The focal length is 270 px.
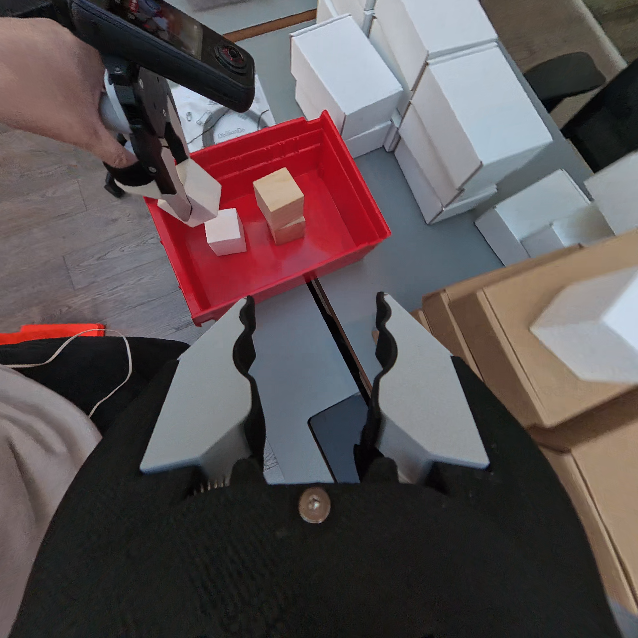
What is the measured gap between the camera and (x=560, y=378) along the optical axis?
0.185 metres

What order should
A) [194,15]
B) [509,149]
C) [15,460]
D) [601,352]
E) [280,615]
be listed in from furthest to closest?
[194,15]
[509,149]
[15,460]
[601,352]
[280,615]

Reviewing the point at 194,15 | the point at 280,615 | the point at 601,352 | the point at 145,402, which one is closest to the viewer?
the point at 280,615

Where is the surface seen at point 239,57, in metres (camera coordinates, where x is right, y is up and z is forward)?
(-0.061, 0.201, 0.206)

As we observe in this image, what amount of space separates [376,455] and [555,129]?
0.709 m

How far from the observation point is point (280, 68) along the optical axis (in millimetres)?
513

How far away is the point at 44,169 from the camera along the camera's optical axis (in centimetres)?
119.5

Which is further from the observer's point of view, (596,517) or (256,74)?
(256,74)

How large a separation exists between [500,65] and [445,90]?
8.9 cm

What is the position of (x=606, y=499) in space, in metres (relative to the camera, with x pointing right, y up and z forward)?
(0.187, -0.118, 0.174)

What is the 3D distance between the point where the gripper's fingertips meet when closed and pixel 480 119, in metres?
0.358

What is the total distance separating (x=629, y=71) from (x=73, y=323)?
184.4 centimetres

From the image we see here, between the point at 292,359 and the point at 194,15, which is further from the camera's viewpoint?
the point at 194,15

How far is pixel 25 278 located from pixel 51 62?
138.4cm

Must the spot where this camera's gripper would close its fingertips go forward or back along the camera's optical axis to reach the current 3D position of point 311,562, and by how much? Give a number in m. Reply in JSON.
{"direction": "back", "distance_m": 0.110}

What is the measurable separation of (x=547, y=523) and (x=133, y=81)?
31.1 centimetres

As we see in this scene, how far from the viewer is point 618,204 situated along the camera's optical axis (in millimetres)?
300

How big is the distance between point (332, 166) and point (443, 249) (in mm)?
238

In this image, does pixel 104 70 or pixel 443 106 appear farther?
pixel 443 106

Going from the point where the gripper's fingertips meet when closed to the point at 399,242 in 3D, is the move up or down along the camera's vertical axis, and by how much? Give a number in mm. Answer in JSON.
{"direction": "up", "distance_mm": 121}

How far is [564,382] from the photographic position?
18.5 centimetres

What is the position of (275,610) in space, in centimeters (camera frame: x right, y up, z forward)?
(-0.6, -4.2, 3.9)

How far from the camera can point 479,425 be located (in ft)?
0.225

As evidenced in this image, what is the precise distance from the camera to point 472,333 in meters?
0.213

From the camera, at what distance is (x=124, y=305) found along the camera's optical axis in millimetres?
1125

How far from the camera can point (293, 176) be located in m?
0.469

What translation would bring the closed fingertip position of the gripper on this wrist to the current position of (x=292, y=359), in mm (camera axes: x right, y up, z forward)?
(-40, -77, 272)
